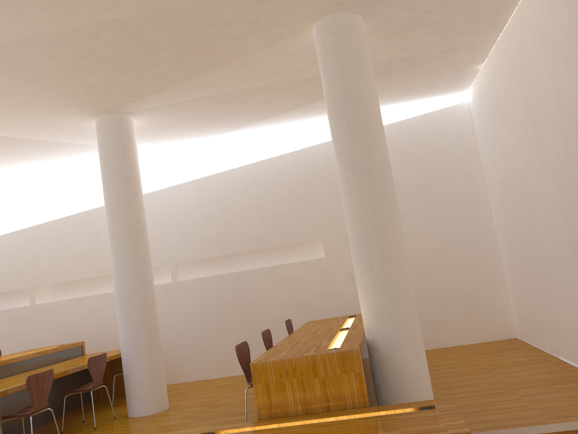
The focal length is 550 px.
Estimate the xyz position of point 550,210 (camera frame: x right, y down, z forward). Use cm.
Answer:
(229, -6, 482)

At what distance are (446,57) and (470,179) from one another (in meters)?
2.01

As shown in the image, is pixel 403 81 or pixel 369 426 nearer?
pixel 369 426

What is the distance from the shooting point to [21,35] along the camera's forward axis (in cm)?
418

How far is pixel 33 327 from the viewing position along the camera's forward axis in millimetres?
8001

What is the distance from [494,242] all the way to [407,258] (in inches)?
131

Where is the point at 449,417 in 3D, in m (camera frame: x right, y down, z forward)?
(0.90, 1.12, 3.08)

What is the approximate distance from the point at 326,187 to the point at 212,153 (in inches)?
69.1

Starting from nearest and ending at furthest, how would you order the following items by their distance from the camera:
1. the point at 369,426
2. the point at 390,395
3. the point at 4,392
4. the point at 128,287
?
1. the point at 369,426
2. the point at 390,395
3. the point at 4,392
4. the point at 128,287

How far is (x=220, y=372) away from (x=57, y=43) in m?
4.79

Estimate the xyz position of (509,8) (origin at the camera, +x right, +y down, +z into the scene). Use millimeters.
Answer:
(1908, -1803, 4740)

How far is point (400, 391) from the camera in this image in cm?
400

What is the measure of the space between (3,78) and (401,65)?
3883 mm

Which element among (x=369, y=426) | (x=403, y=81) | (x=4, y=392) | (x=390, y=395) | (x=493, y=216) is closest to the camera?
(x=369, y=426)

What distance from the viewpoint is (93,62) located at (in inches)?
188

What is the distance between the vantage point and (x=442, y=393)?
464 centimetres

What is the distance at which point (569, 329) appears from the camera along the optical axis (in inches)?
192

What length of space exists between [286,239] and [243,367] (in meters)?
3.33

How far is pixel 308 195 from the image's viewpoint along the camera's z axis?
7.54m

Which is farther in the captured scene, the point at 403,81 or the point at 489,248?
the point at 489,248

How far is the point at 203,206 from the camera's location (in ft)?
25.5

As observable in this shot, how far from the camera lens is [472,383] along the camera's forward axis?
4.83 m

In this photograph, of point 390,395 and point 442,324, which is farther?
point 442,324
